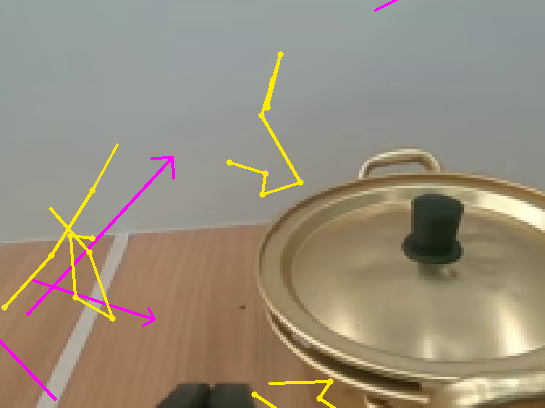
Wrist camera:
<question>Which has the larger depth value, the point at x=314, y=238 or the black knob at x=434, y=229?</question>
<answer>The point at x=314, y=238, it's more distant.</answer>
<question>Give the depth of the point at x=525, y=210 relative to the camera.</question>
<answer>That's 12.7 inches.</answer>
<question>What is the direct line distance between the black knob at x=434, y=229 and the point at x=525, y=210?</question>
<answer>Roughly 3.3 inches.</answer>
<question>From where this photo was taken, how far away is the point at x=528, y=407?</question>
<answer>About 7.1 inches from the camera.</answer>
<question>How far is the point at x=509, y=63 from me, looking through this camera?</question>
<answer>Around 17.5 inches.</answer>
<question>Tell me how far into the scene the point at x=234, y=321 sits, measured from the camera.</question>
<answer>Roughly 15.1 inches from the viewpoint.</answer>
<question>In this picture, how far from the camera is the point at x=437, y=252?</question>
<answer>10.8 inches, roughly.</answer>
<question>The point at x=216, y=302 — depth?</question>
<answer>16.0 inches or so.</answer>
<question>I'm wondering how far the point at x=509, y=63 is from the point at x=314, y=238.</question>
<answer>I get 8.9 inches.</answer>
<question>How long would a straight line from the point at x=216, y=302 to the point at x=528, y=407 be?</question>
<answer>Around 9.9 inches, point to point.</answer>
